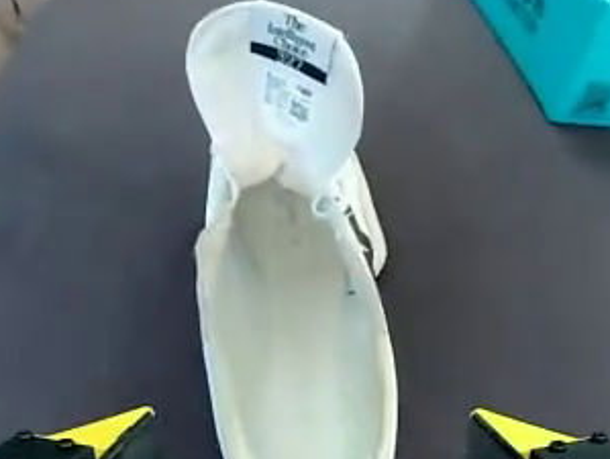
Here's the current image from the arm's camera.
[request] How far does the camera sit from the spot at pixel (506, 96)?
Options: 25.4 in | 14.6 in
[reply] 14.6 in
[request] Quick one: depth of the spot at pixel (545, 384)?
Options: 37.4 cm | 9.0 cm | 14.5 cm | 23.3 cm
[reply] 23.3 cm
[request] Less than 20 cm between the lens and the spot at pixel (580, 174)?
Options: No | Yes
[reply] No
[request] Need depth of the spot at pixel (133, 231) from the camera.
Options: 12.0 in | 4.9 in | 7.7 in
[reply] 12.0 in
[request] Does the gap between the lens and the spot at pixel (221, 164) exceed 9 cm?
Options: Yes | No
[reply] Yes
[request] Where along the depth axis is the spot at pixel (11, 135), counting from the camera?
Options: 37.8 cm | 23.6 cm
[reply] 37.8 cm
